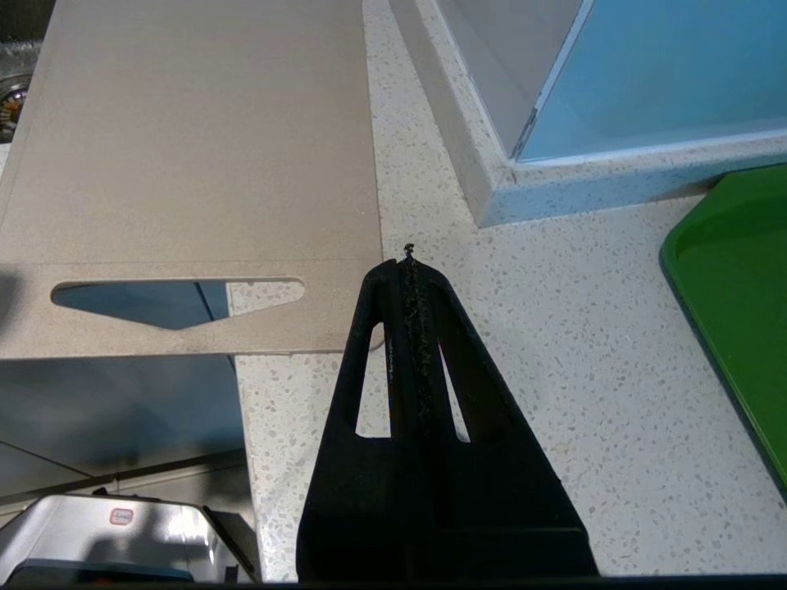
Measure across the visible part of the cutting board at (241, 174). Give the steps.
Real span ≈ 24.8 cm
Endpoints: (1, 180), (374, 172)
Span in pixels = √((374 - 1)² + (180 - 172)²) = 373 px
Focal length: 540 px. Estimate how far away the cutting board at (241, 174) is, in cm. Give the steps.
Depth = focal length × real span / span in pixels = 540 × 24.8 / 373 = 35.9 cm
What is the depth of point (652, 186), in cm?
34.8
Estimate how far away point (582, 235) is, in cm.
35.1
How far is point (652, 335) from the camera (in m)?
0.321
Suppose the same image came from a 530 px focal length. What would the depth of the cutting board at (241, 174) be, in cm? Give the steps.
Depth = focal length × real span / span in pixels = 530 × 24.8 / 373 = 35.2 cm
